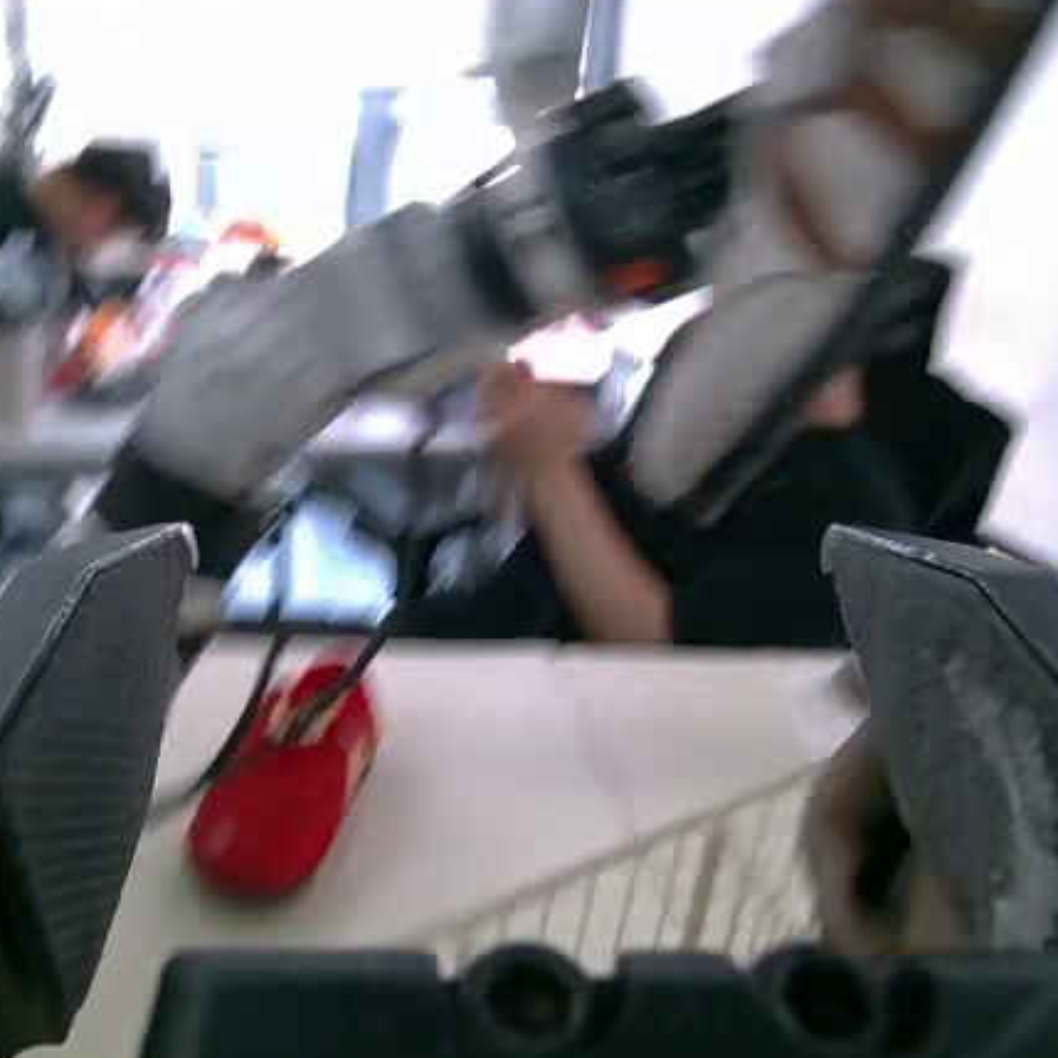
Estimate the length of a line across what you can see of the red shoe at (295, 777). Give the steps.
Real size ≈ 13.7 cm
Edges: (225, 889), (353, 687)
Size in pixels = √((353 − 225)² + (889 − 687)²) = 239 px
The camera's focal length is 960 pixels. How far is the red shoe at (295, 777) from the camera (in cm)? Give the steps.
Depth = focal length × real size / size in pixels = 960 × 13.7 / 239 = 55.0 cm
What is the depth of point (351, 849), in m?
0.549
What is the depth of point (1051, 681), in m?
0.067
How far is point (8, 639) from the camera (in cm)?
7.1
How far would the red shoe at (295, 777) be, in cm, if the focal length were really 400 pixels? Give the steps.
Depth = focal length × real size / size in pixels = 400 × 13.7 / 239 = 22.9 cm
